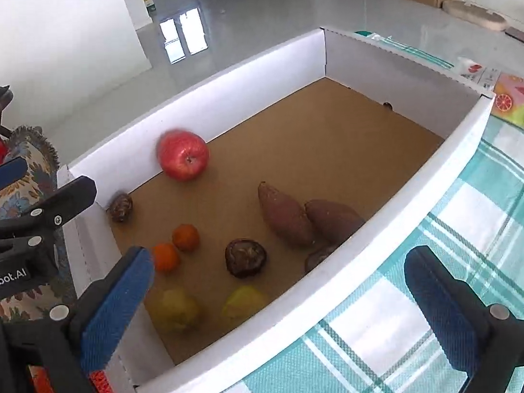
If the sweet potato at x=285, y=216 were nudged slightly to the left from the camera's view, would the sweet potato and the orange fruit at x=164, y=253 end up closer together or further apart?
Closer together.

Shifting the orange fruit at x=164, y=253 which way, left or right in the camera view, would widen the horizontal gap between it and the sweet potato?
Left.

